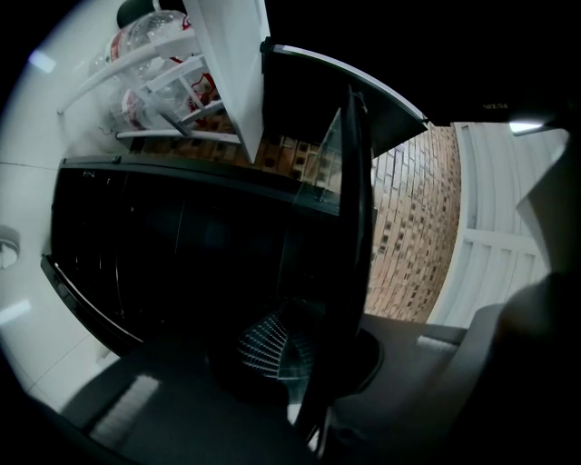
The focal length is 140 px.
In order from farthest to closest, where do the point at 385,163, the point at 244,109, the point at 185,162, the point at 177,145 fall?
the point at 385,163 → the point at 177,145 → the point at 244,109 → the point at 185,162

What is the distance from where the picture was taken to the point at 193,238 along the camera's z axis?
0.380 meters

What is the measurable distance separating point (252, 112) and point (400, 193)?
0.812 m

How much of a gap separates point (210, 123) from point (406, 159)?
1.087 m

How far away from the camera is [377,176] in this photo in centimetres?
61.0

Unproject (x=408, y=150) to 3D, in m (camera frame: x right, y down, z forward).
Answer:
(0.729, -0.502, 0.623)

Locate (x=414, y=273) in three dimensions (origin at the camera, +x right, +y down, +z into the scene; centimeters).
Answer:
(83.6, 29.2, 71.8)

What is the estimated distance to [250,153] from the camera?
0.444 meters

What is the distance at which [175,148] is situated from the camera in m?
0.478

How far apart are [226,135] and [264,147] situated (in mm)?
186

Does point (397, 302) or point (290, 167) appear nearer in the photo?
point (290, 167)

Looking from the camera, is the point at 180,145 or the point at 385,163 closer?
the point at 180,145

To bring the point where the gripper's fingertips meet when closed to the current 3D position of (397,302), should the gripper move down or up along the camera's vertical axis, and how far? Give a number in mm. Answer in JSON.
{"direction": "down", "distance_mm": 435}

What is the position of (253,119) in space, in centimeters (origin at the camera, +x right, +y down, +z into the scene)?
(-11.6, -34.9, 35.2)

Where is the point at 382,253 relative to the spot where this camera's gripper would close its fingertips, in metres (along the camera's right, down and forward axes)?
(0.490, 0.072, 0.548)

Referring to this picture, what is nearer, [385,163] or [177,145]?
[177,145]

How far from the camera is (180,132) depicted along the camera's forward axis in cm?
34.3

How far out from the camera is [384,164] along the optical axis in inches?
23.99

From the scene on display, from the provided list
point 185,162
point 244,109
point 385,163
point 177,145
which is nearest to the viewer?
point 185,162

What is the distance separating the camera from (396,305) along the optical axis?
0.726 metres

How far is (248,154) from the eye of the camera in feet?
1.444

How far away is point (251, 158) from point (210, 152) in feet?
0.727

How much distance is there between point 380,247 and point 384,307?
1.394ft

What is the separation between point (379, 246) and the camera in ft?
2.134

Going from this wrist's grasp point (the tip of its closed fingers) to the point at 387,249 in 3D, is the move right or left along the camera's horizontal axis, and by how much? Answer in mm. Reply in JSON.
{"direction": "right", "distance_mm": 521}

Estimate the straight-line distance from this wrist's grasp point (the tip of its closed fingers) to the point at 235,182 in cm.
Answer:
16.7

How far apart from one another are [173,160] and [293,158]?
0.484 metres
